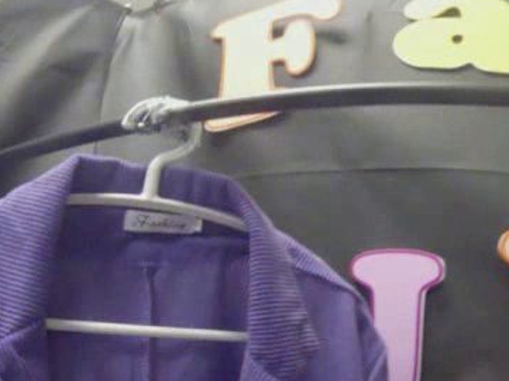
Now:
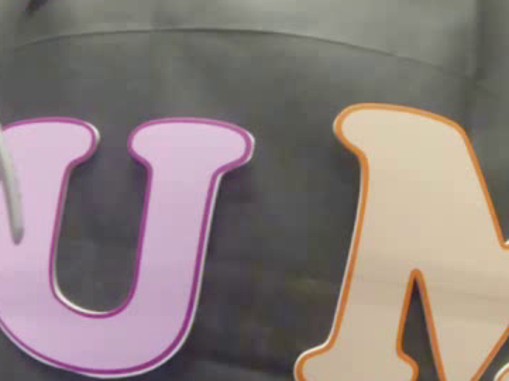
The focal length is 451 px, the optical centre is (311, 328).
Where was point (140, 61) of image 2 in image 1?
[338, 200]
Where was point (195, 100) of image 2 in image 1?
[390, 232]
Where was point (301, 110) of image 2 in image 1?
[468, 231]
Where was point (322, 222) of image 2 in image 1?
[501, 316]
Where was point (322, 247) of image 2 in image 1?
[503, 334]
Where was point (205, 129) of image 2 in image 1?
[406, 257]
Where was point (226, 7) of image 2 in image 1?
[390, 146]
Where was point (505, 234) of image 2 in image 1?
out of view
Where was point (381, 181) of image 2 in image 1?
out of view
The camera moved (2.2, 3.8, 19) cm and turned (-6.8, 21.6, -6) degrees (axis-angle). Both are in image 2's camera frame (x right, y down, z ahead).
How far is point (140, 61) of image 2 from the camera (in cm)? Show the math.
In image 1: (338, 200)
Lens distortion: too large to triangulate
Depth ≈ 38.2 cm
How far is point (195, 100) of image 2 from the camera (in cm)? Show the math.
In image 1: (390, 232)
Lens distortion: too large to triangulate
Depth ≈ 38.9 cm
